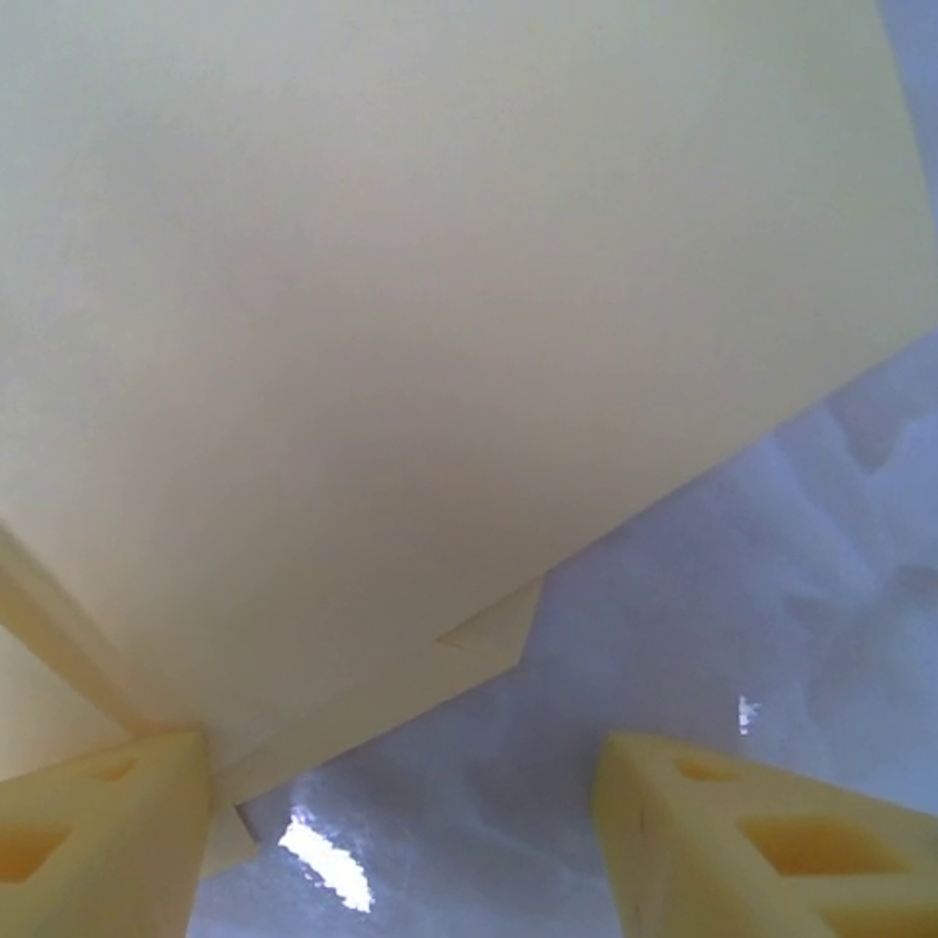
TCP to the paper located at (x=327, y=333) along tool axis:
0.015 m
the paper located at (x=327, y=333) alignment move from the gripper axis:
0.009 m to the left, 0.050 m up
